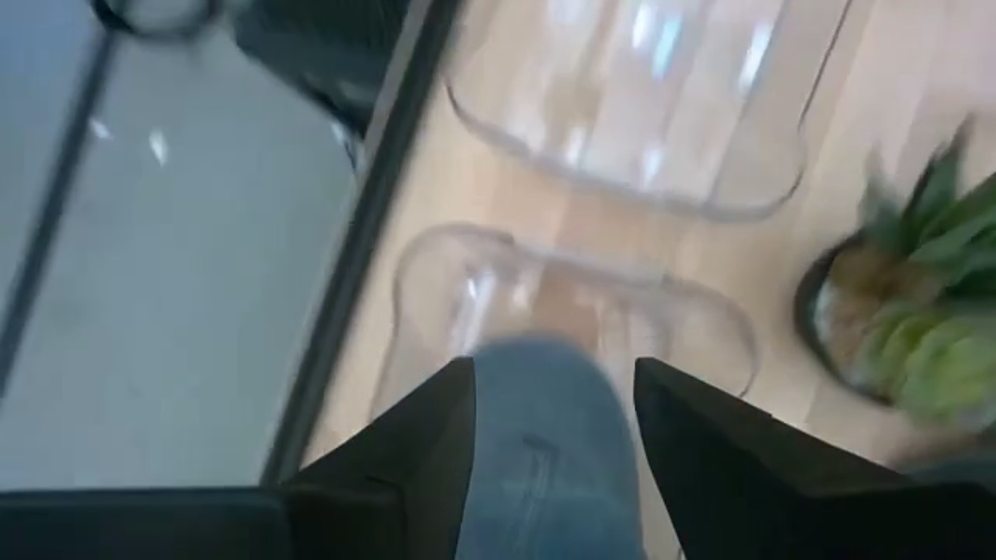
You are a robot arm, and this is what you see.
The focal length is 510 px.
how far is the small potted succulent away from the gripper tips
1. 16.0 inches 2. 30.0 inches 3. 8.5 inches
3
